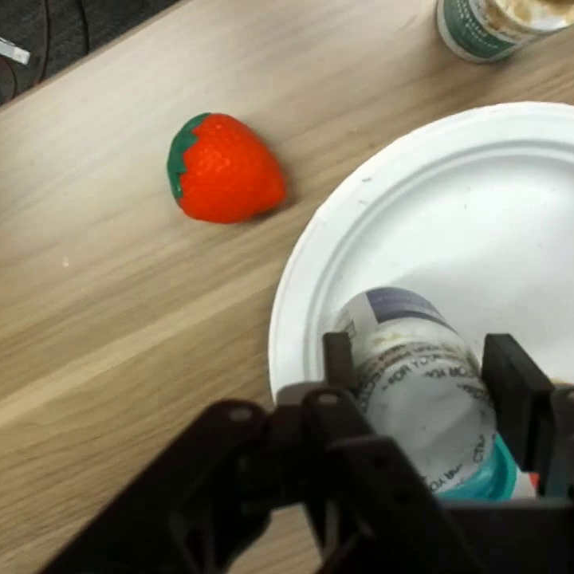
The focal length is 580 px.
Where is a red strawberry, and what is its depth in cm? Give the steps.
Position in the image: (233, 171)
Endpoints: (192, 117), (248, 219)
Apparent span = √((248 - 192)² + (219 - 117)²) = 116 px
Actual span ≈ 4.6 cm
Distance = focal length × actual span / apparent span = 580 × 4.6 / 116 = 23.0 cm
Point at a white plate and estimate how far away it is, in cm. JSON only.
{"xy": [559, 255], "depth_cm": 27.6}
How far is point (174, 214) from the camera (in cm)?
27.5
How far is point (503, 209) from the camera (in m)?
0.27
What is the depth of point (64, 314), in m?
0.29
